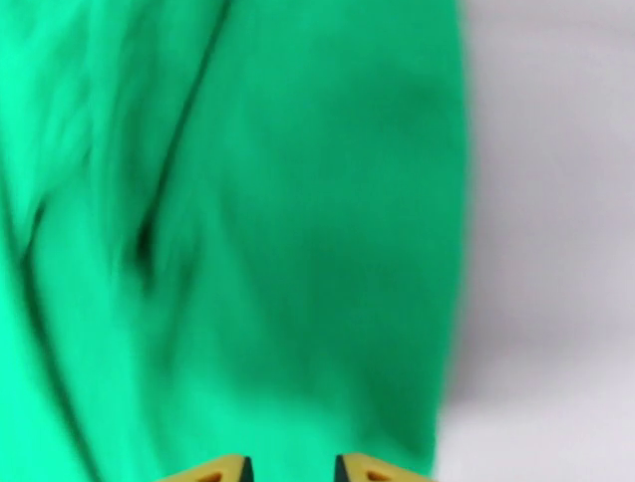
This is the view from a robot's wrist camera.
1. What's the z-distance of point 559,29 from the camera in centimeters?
8.0 centimetres from the camera.
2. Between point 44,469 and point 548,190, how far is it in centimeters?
I'd say 22.7 centimetres.
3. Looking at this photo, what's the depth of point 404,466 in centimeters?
Roughly 10.6 centimetres from the viewpoint.
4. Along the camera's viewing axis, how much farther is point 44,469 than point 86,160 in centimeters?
Point 44,469 is 3.4 centimetres farther back.
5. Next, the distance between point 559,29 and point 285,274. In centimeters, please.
9.6 centimetres or so.
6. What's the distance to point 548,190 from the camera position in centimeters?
8.8 centimetres, roughly.
